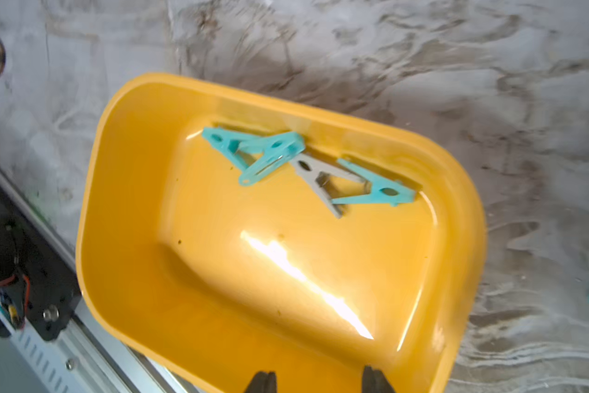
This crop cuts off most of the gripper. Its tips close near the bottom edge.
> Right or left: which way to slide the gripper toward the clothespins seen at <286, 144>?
Measured against the claw, the clothespins seen at <286, 144> lies left.
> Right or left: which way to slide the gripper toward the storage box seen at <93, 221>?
Measured against the claw, the storage box seen at <93, 221> lies left.
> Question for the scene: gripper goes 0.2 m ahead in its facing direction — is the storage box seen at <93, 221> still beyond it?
No
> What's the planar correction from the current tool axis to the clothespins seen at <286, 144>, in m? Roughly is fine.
The alignment correction needed for the clothespins seen at <286, 144> in the gripper's frame is 0.02 m left and 0.03 m up.
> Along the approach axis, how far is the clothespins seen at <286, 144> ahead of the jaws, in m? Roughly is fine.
The clothespins seen at <286, 144> lies ahead of the gripper tips, along the gripper axis, by 0.14 m.
